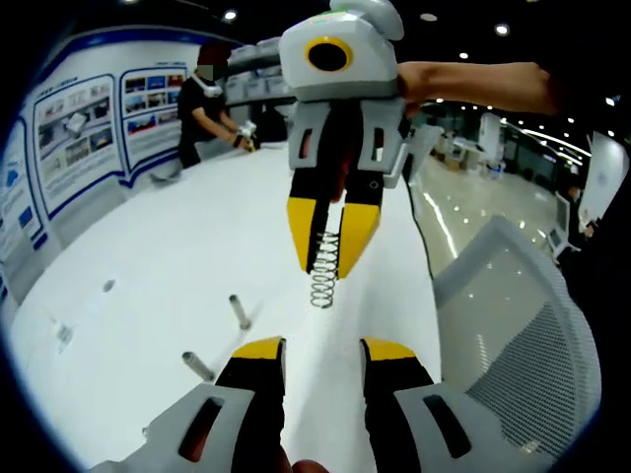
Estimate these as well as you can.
Tell me how much more distant the surface at (223, 166) is than the surface at (385, 168). Use meters. Reply in plain English.
The depth offset of the surface at (223, 166) relative to the surface at (385, 168) is 0.858m.
Could you estimate how far the surface at (478, 202) is from the camera in meters? Reply in plain English.
The surface at (478, 202) appears at a camera distance of 2.801m.
In terms of distance to the camera, which is greater: the surface at (371, 76) or the surface at (287, 155)? Reply in plain English.
Depth comparison of the surface at (371, 76) and the surface at (287, 155): the farther is the surface at (287, 155).
Measure how far the surface at (371, 76) and the surface at (413, 233) are from each other. Use meters. Reply in plain English.
The Euclidean distance from the surface at (371, 76) to the surface at (413, 233) measures 0.393m.
In this image, which is closer: the surface at (463, 343) or the surface at (413, 233)? Reply in plain English.
Of the surface at (413, 233) and the surface at (463, 343), the one nearer the lens is the surface at (463, 343).
